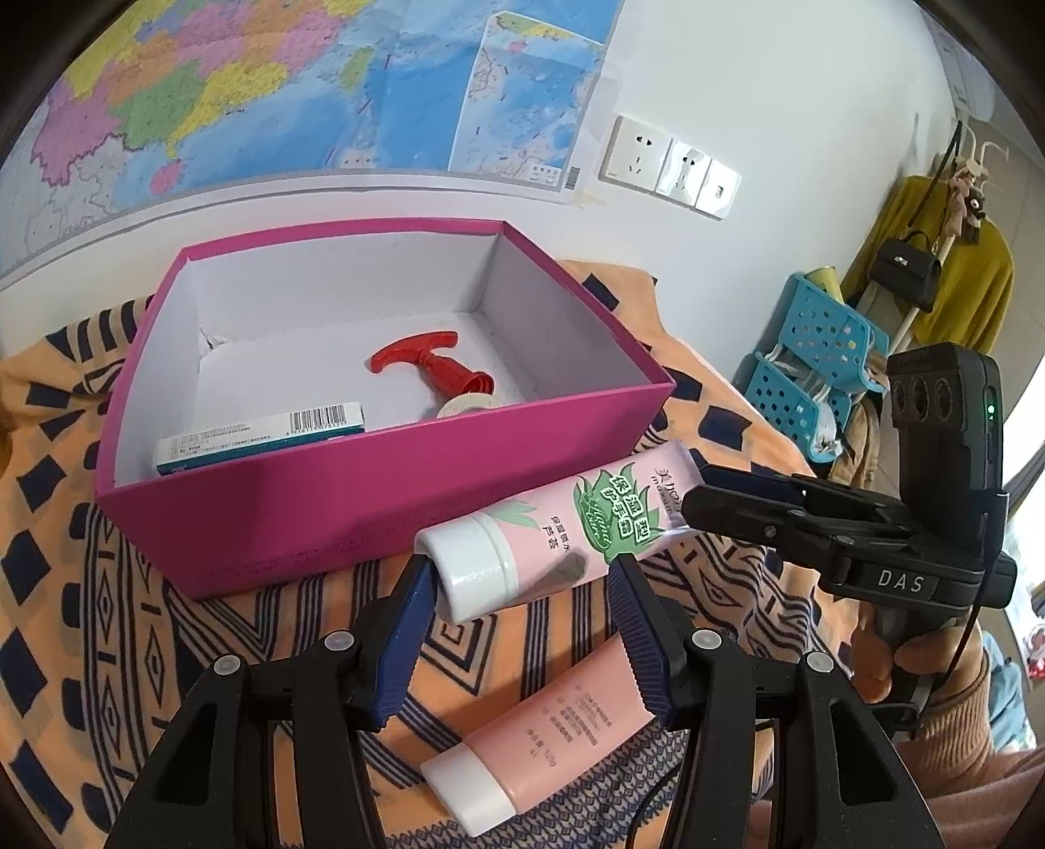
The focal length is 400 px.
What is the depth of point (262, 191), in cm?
23.5
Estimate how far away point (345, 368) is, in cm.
29.7
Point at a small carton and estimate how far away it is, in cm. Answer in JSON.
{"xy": [260, 437], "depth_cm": 16.3}
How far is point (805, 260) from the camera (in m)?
0.637
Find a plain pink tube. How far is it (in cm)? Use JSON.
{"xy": [554, 725], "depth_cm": 15.0}
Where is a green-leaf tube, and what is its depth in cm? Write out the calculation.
Location: (561, 529)
Edges: (547, 485), (582, 584)
Apparent size = √((582 - 547)² + (584 - 485)²) = 105 px
True size ≈ 3.7 cm
Distance = focal length · true size / apparent size = 400 · 3.7 / 105 = 14.1 cm
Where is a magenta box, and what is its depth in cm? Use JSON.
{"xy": [366, 497], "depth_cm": 16.2}
